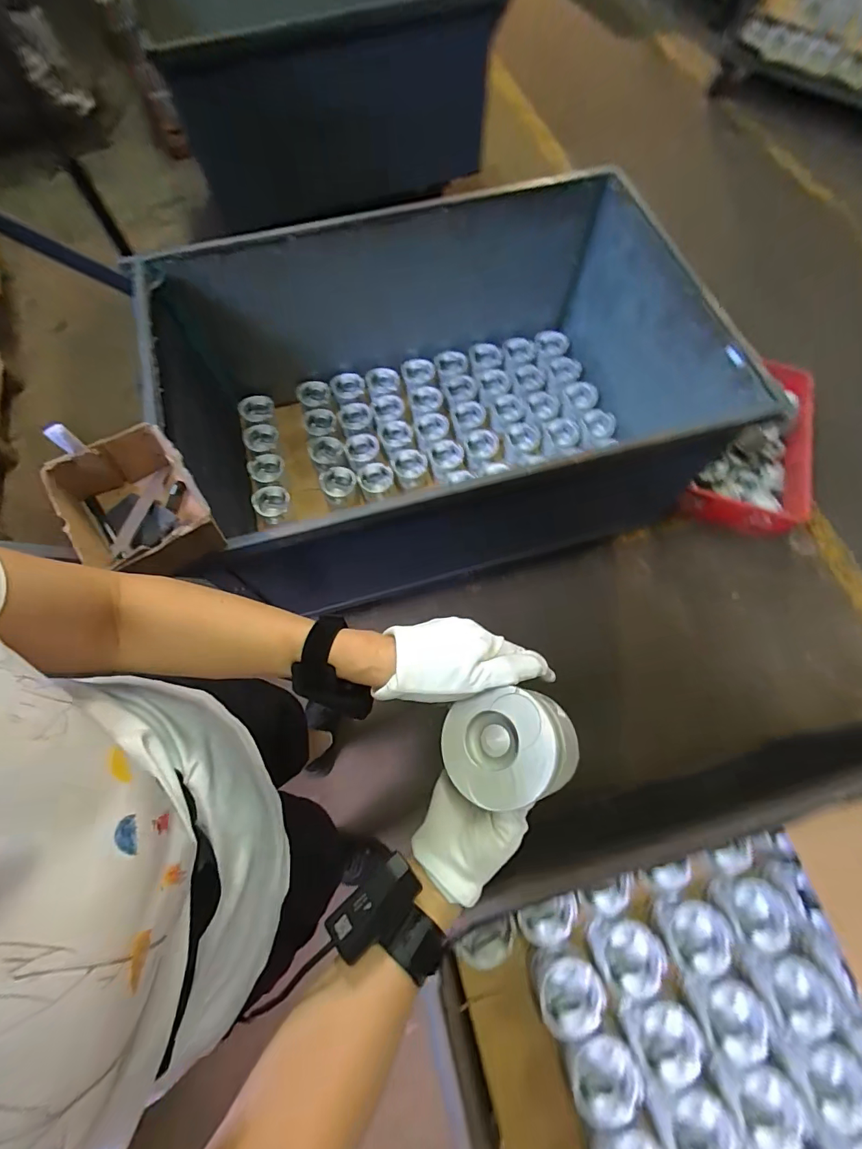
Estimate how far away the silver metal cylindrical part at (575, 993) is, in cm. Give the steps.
Endpoints: (570, 954), (570, 1042)
Real size: about 13.4 cm
Apparent size = 1042 - 954 = 88 px
Focal length: about 440 px
Distance = focal length * real size / apparent size = 440 * 13.4 / 88 = 67.0 cm
